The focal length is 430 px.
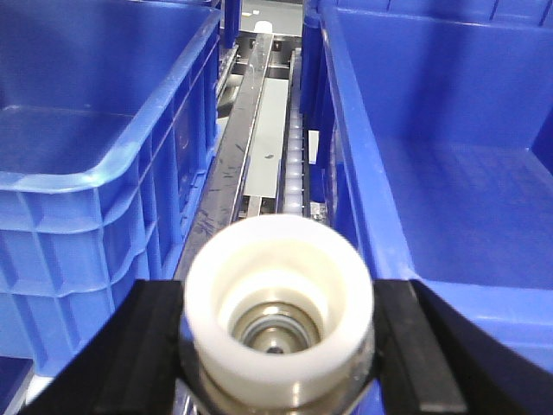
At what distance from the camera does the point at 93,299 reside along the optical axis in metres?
0.256

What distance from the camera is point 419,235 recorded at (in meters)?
0.453

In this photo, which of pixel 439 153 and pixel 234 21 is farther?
pixel 234 21

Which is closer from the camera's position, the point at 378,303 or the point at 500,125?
the point at 378,303

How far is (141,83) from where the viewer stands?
589 mm

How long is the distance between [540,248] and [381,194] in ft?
1.081

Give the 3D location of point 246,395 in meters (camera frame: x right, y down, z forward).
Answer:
(-0.005, 0.039, 0.084)

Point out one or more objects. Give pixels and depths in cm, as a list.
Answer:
- valve [276, 260]: 10.7 cm

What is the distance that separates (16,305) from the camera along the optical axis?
0.243m

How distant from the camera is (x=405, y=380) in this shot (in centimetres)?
7.7

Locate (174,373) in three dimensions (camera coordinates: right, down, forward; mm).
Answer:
(-22, 39, 93)

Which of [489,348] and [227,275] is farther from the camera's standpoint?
[227,275]

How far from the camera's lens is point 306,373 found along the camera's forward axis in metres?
0.082

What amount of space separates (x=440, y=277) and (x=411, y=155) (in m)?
0.215

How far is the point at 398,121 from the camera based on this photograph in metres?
0.595

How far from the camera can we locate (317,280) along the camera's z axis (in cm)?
10.4

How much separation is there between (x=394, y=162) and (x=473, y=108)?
0.430ft

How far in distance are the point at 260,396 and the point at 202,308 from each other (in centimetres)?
2.1
